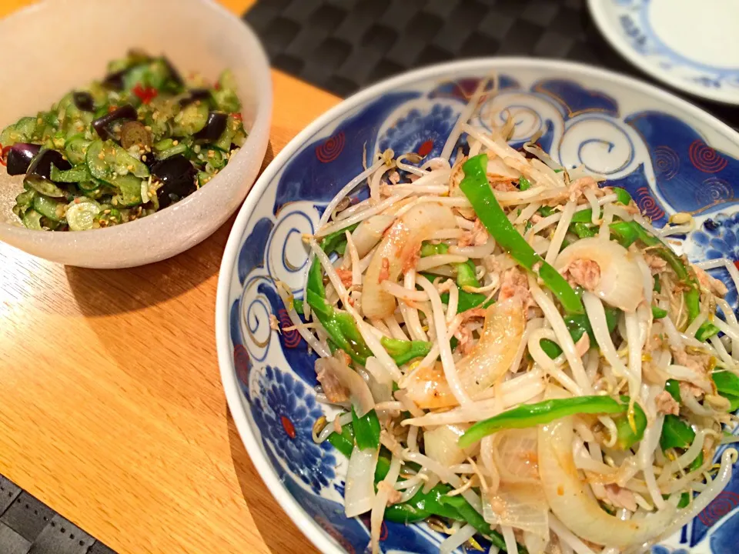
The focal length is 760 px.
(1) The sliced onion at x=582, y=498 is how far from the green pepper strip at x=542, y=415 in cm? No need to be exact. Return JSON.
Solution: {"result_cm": 3}
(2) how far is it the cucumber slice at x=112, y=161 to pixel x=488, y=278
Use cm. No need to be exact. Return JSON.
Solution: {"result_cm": 18}
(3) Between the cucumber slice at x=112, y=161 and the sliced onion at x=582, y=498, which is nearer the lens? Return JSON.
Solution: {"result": "sliced onion"}
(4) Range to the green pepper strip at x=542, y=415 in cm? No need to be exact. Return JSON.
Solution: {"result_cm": 28}
